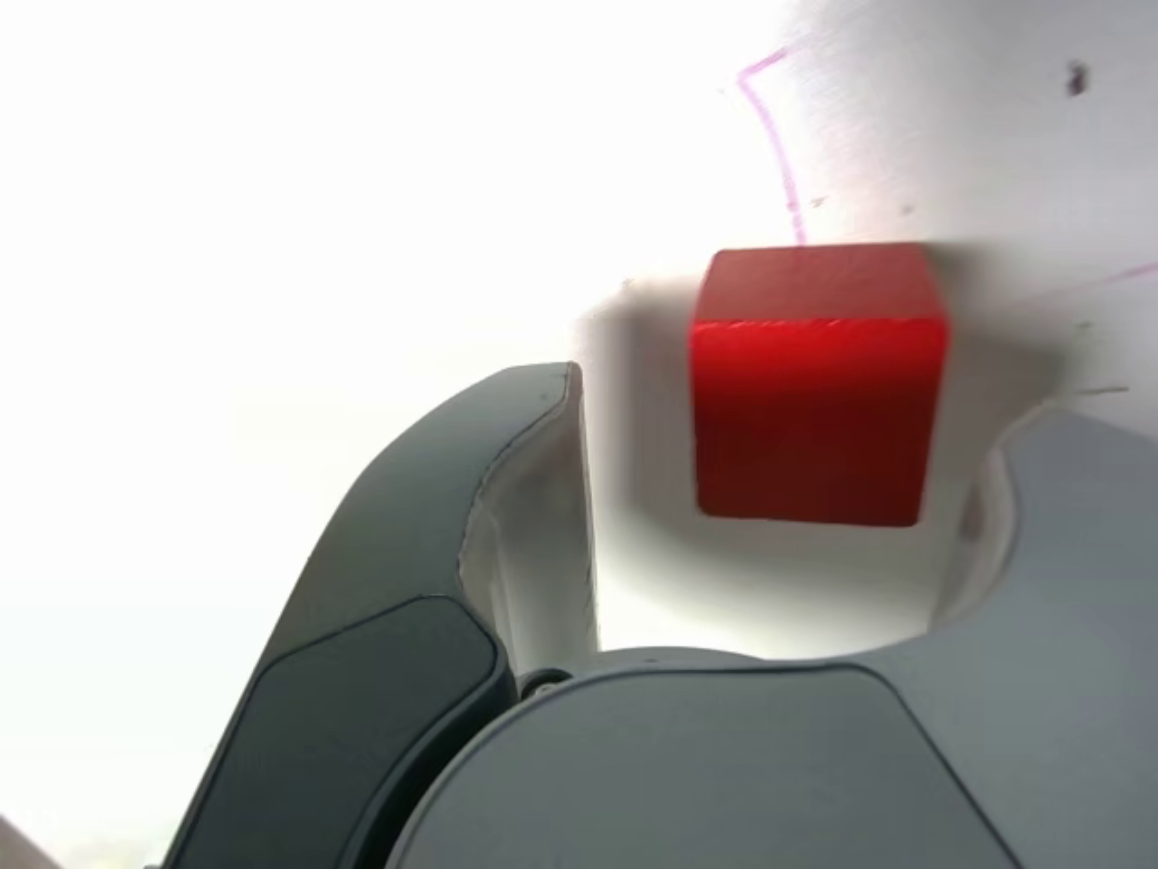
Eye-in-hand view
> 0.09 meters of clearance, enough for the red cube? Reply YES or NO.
YES
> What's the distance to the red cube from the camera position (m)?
Its depth is about 0.110 meters.
